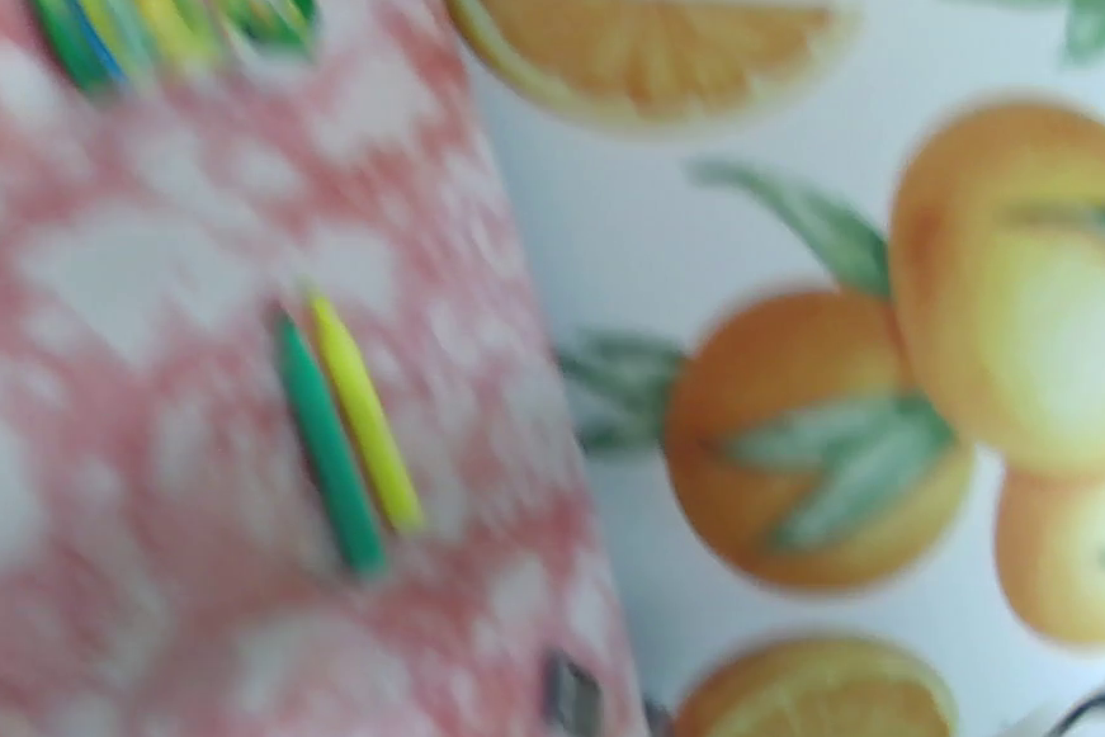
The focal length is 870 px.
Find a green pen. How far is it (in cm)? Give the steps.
Location: (352, 515)
Edges: (278, 312), (372, 574)
Size in the image = √((372 - 278)² + (574 - 312)²) = 278 px
Physical size ≈ 11.9 cm
Distance from the camera = focal length × physical size / size in the image = 870 × 11.9 / 278 = 37.2 cm
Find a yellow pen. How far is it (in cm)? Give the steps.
Location: (352, 383)
Edges: (315, 293), (410, 530)
Size in the image = √((410 - 315)² + (530 - 293)²) = 255 px
Physical size ≈ 11.6 cm
Distance from the camera = focal length × physical size / size in the image = 870 × 11.6 / 255 = 39.6 cm
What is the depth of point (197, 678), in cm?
28.2
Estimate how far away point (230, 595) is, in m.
0.30
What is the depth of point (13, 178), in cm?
24.0
